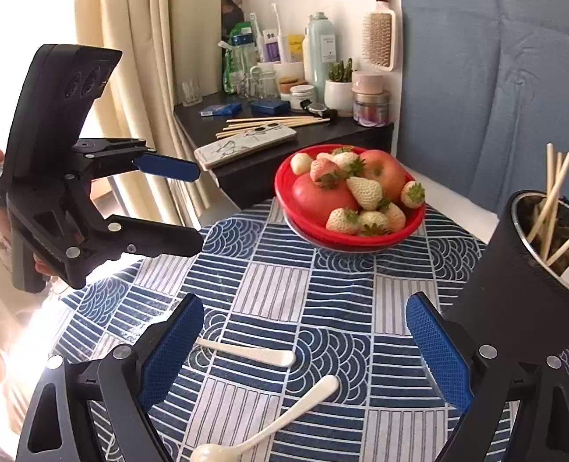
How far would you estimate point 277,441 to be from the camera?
171 mm

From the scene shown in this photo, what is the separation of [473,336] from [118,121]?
1.00 m

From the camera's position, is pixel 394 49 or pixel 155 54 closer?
pixel 394 49

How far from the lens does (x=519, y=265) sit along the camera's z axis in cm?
10.0

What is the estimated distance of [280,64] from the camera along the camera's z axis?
582mm

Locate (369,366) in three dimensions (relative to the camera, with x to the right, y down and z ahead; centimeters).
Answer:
(7.5, 12.4, 21.4)

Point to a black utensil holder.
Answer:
[534, 276]

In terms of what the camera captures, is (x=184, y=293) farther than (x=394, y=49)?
No

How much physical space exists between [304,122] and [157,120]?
55.2 cm

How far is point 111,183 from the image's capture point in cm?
85.8

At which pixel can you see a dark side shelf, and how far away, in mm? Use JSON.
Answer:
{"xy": [258, 167], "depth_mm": 386}

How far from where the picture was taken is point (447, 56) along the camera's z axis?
11.43 inches

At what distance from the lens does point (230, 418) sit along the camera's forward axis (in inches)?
7.44

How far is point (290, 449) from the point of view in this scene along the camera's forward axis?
164 mm

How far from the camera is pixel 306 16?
51.0 cm

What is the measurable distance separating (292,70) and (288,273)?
51.6 cm

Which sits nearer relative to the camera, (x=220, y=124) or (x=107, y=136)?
(x=220, y=124)

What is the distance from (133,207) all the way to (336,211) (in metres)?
0.89

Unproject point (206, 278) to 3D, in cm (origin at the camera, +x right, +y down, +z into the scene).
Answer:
(-9.4, 5.7, 31.2)
